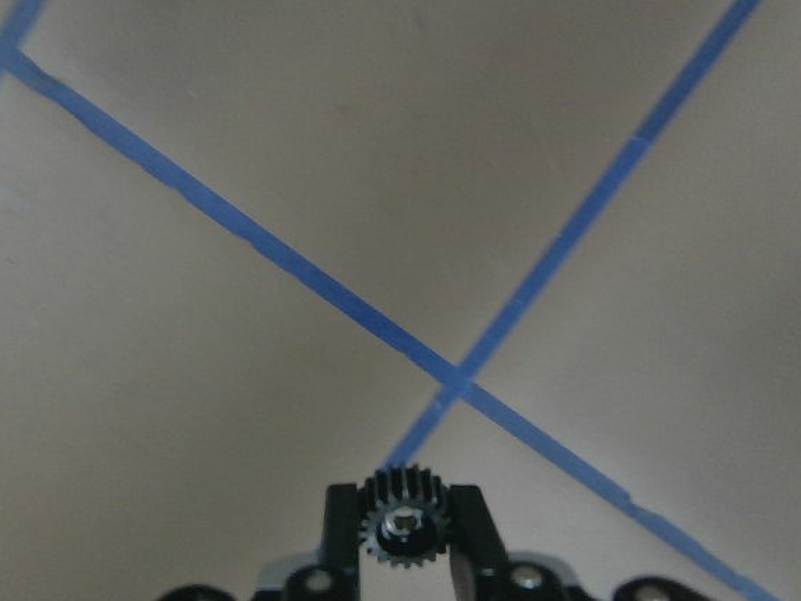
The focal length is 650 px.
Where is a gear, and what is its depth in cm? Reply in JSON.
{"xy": [403, 530], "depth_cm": 14.2}
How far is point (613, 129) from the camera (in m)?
0.287
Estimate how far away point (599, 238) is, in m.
0.296
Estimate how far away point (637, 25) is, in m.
0.279
